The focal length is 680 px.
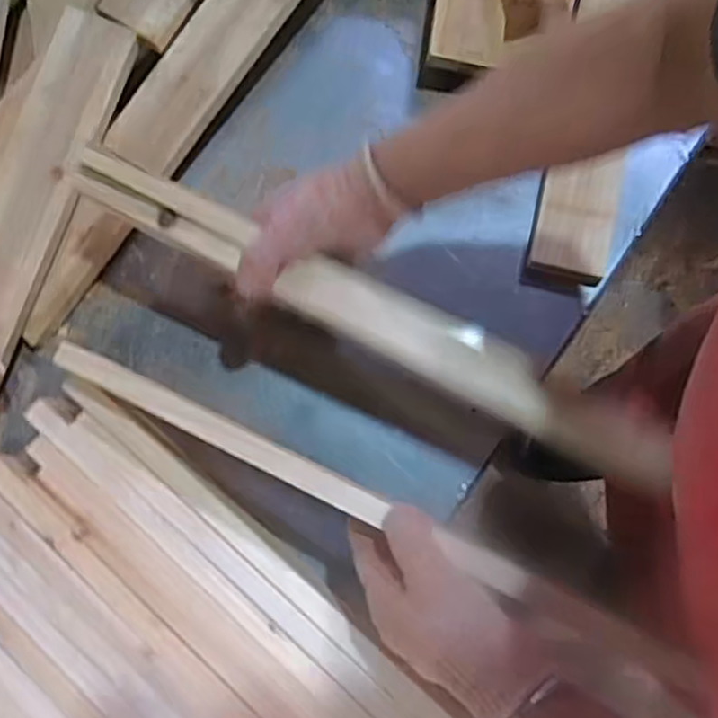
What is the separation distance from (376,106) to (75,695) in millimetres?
596

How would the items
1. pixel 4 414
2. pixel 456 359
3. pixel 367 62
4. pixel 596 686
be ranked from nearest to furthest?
pixel 596 686, pixel 456 359, pixel 4 414, pixel 367 62

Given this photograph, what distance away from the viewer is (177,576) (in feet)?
1.712

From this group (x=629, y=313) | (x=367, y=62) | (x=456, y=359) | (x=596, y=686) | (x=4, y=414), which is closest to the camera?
(x=596, y=686)

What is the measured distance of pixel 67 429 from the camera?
55.1 centimetres

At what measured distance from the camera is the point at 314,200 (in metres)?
0.495

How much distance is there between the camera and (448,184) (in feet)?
1.576

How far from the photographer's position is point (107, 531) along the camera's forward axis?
53.0cm

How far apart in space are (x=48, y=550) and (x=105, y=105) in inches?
15.91

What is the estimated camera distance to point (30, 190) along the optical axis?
0.621 m

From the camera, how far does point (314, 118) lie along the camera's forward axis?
693mm

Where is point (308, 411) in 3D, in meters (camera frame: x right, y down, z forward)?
(-0.046, 0.047, 0.617)

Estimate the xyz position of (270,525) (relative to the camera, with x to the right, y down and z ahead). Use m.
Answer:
(-0.077, 0.145, 0.593)

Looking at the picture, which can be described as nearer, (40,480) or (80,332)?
(40,480)

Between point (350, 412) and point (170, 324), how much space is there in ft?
0.630

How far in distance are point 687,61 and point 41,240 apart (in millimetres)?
528

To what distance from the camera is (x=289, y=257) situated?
50.8 cm

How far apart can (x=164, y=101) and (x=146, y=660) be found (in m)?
0.497

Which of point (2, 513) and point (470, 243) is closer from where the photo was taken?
point (2, 513)

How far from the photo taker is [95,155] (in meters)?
0.533

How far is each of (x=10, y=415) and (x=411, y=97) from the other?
19.82 inches

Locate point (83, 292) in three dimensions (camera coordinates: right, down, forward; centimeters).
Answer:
(-26.0, -6.3, 64.1)

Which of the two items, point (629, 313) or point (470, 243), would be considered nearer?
point (470, 243)
